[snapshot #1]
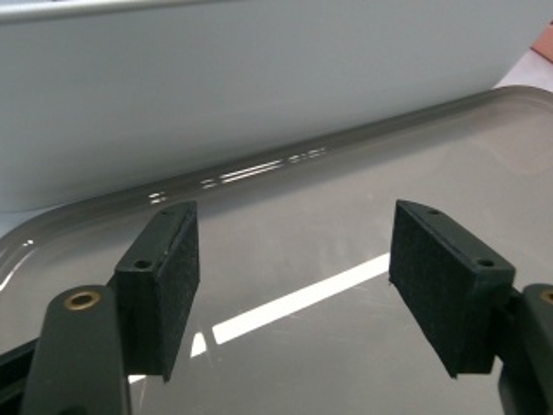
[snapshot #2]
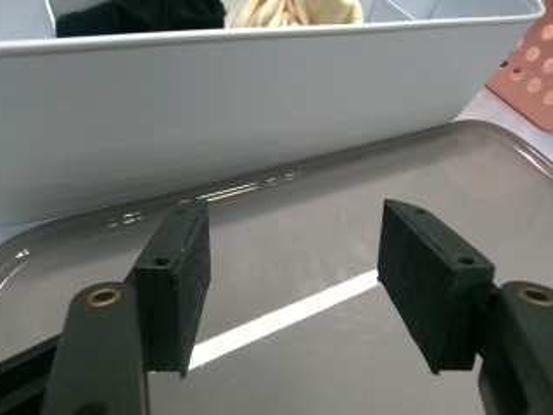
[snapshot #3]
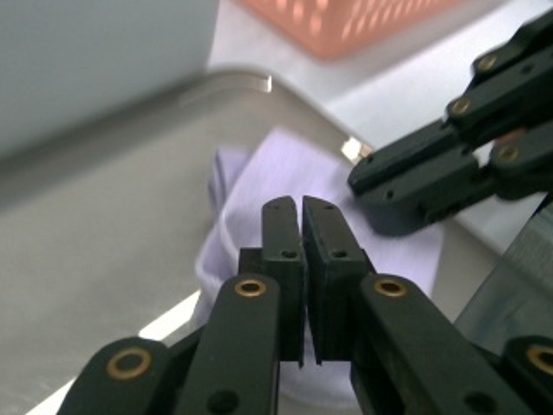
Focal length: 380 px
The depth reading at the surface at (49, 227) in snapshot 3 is 14.2 centimeters.
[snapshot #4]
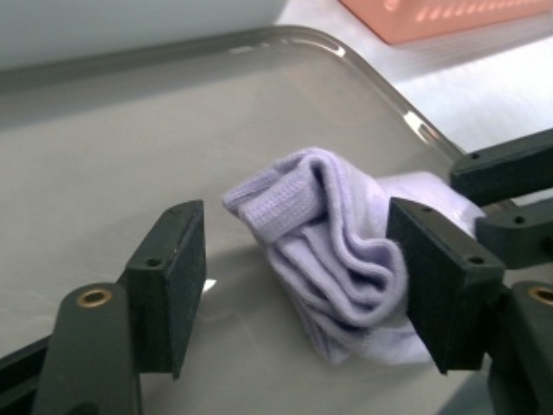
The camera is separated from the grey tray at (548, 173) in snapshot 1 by 19.9 centimeters.
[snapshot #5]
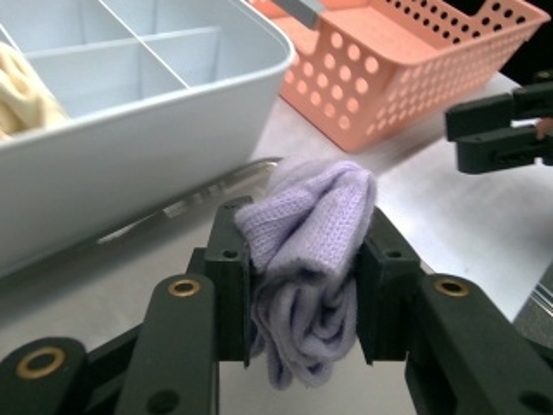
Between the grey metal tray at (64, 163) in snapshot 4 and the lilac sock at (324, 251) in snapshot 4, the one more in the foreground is the lilac sock.
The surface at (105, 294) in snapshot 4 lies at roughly 6.5 centimeters from the camera.
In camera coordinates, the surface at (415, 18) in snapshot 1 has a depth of 14.3 centimeters.
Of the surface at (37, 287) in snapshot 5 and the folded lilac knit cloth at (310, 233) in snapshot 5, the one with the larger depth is the surface at (37, 287) in snapshot 5.
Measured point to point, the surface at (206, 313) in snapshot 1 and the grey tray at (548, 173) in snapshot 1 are 18.7 centimeters apart.
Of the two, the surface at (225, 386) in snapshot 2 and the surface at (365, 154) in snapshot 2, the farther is the surface at (365, 154) in snapshot 2.
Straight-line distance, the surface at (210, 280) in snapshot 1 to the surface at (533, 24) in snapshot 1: 19.6 centimeters.
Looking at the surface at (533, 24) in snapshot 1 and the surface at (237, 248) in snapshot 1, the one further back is the surface at (533, 24) in snapshot 1.
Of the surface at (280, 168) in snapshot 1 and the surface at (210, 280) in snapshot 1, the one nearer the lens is the surface at (210, 280) in snapshot 1.
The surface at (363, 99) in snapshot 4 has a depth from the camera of 19.5 centimeters.
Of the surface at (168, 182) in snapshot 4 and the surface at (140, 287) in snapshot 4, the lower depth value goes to the surface at (140, 287) in snapshot 4.
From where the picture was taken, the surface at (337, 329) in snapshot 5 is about 8.9 centimeters away.
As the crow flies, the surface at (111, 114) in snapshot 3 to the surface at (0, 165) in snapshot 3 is 5.2 centimeters.
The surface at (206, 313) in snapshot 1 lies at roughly 12.6 centimeters from the camera.
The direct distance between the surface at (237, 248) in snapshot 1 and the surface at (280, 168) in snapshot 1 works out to 4.6 centimeters.
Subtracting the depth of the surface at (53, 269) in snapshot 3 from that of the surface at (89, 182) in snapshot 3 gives 2.4 centimeters.
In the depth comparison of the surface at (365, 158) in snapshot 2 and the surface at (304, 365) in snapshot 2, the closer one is the surface at (304, 365) in snapshot 2.
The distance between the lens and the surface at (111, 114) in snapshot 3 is 17.7 centimeters.
